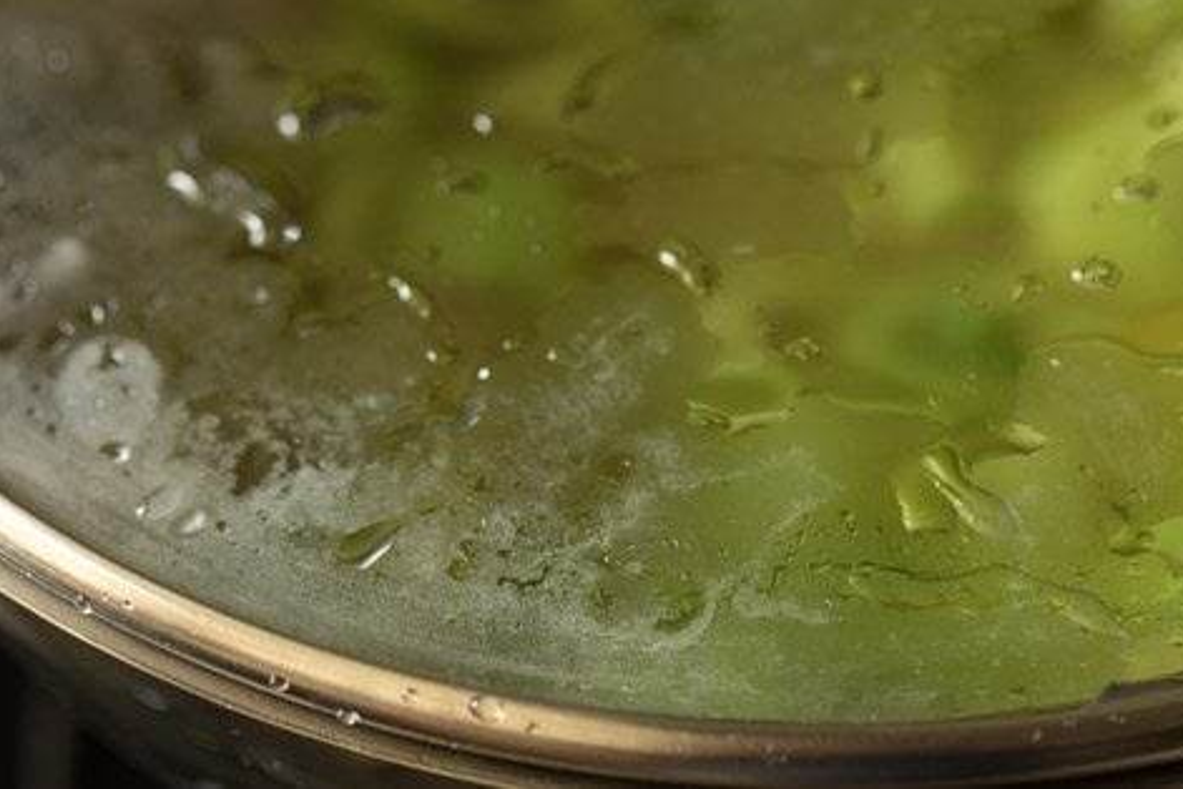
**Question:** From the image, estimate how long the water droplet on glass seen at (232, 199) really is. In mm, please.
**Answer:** Judging from the image, the water droplet on glass seen at (232, 199) is about 18 mm long.

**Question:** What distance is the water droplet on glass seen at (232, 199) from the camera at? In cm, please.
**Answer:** The z-distance from the camera to the water droplet on glass seen at (232, 199) is 42.5 cm.

